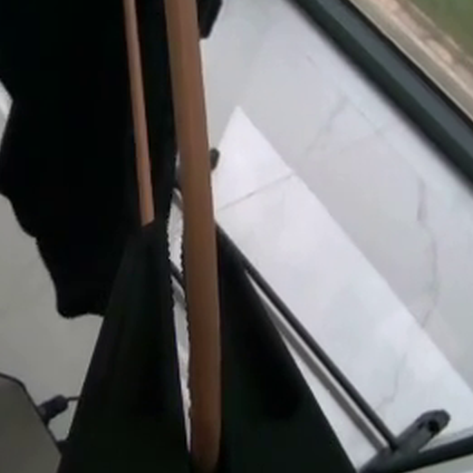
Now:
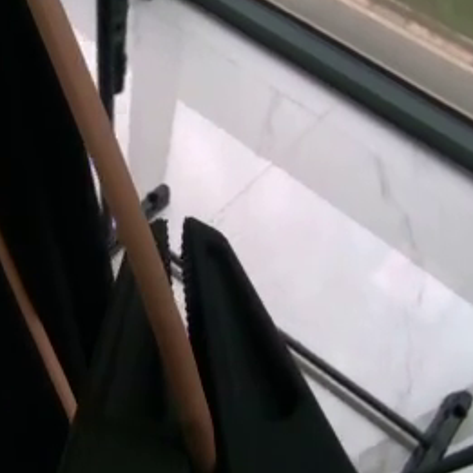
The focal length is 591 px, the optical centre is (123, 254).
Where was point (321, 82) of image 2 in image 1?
[389, 99]
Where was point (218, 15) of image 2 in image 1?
[308, 11]
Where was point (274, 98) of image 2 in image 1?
[340, 101]
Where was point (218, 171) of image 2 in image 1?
[269, 152]
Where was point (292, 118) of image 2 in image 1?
[352, 124]
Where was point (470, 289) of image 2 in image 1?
out of view
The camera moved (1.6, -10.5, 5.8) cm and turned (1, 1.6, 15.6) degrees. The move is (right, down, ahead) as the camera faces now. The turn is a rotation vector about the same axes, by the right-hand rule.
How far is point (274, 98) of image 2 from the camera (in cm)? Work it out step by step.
Match in image 1: (340, 101)
Lens distortion: small
Without the rotation = (340, 101) rotated by (-1, -1.6, -15.6) degrees = (274, 63)
Parallax in y = 63 - 98 = -35 px
Pixels from centre = 63 - 254 = -191 px
Depth = (focal length · move down - pixels from centre · move ahead) / parallax = (591 · (-10.5) - (-191) · 5.8) / (-35) = (-6205.5 - (-1107.8)) / (-35) = -5097.7 / (-35) = 145.6 cm
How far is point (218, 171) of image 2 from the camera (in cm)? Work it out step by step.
Match in image 1: (269, 152)
Lens distortion: small
Without the rotation = (269, 152) rotated by (-1, -1.6, -15.6) degrees = (220, 130)
Parallax in y = 130 - 171 = -41 px
Pixels from centre = 130 - 254 = -124 px
Depth = (focal length · move down - pixels from centre · move ahead) / parallax = (591 · (-10.5) - (-124) · 5.8) / (-41) = (-6205.5 - (-719.2)) / (-41) = -5486.3 / (-41) = 133.8 cm
